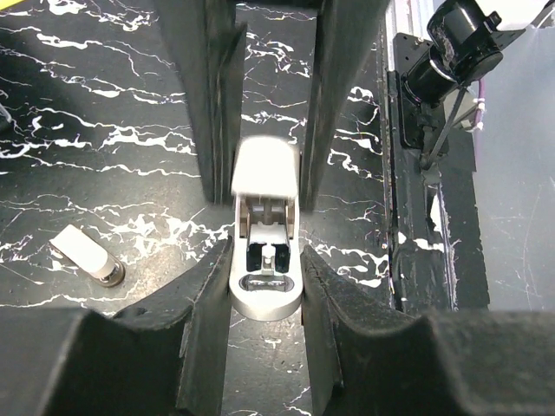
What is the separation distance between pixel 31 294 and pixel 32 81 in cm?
22.7

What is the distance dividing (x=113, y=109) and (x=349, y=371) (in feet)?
1.28

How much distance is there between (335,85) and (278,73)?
38.4 centimetres

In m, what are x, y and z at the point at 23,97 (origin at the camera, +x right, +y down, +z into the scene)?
(-0.260, -0.119, 0.353)

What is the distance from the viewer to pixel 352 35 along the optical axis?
3.18 inches

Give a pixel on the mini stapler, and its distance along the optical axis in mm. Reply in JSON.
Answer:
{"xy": [267, 251], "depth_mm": 133}

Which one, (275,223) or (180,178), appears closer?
(275,223)

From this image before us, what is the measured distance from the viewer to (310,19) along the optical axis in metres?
0.49

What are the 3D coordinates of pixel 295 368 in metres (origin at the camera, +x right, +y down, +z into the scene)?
(0.023, 0.154, 0.329)

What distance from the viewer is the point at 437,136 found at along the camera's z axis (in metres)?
0.46

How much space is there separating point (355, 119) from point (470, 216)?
0.642 feet

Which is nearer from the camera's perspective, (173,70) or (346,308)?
(346,308)

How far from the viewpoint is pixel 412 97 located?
469 mm

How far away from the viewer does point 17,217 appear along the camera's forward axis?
1.034 ft

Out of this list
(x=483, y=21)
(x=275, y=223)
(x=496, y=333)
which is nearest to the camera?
(x=496, y=333)

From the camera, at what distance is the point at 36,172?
0.33 m

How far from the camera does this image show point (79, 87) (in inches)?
14.63

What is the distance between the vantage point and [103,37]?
399 millimetres
